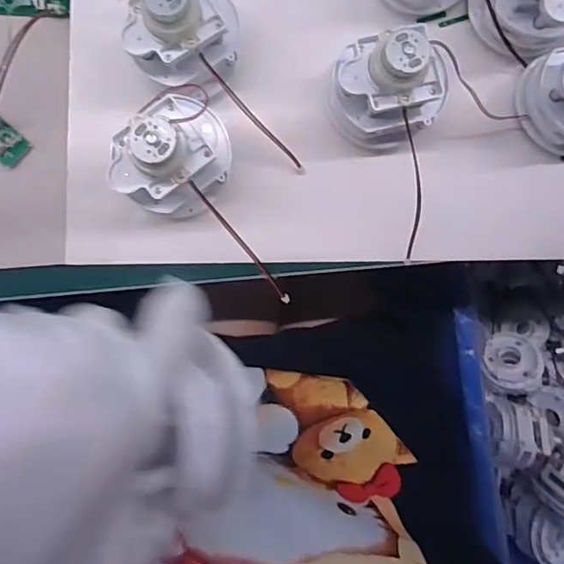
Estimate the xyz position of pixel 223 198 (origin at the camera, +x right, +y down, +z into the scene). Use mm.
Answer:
(-38, -57, 316)

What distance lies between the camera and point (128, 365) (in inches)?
5.97

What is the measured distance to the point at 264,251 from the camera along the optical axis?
1.074 ft

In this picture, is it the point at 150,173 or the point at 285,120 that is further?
the point at 285,120

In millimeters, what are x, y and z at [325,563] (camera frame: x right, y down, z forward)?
(19, 125, 258)

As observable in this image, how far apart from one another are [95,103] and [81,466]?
24.8 cm

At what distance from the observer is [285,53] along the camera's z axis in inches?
12.74

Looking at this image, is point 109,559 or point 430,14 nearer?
point 109,559

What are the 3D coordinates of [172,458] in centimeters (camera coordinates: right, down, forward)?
(-3.6, 5.5, 17.7)

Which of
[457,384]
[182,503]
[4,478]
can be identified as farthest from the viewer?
[457,384]

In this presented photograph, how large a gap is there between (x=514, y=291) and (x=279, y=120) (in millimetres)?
496

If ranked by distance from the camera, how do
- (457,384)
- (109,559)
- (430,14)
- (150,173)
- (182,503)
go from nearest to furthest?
(109,559) → (182,503) → (150,173) → (430,14) → (457,384)

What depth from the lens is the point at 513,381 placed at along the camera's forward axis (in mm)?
632

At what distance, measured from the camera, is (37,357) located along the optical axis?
0.452 feet

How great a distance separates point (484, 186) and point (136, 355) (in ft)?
0.95

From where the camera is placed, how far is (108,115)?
31.0 centimetres

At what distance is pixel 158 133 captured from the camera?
23.7 cm

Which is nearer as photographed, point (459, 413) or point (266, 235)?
point (266, 235)

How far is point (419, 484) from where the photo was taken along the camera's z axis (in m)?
0.53

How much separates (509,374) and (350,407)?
0.35 metres

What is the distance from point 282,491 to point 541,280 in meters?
0.47

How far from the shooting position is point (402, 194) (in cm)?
32.7

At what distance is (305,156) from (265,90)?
0.05 m
